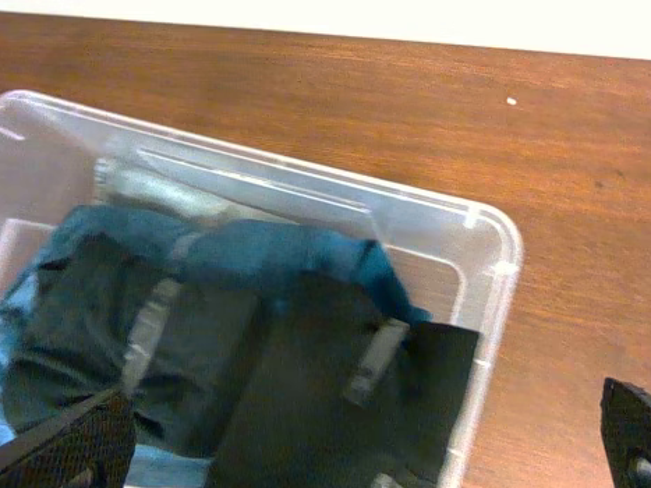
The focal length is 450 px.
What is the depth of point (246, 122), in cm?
45.2
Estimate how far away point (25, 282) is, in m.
0.347
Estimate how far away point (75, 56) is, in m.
0.498
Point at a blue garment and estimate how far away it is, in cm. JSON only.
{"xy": [250, 255], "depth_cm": 33.8}
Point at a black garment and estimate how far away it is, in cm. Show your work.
Location: (310, 446)
Opposite edges: (248, 381), (443, 458)
Apparent size = √((443 − 248)² + (458 − 381)²) = 210 px
Real size ≈ 11.5 cm
Depth = focal length × real size / apparent size = 450 × 11.5 / 210 = 24.6 cm
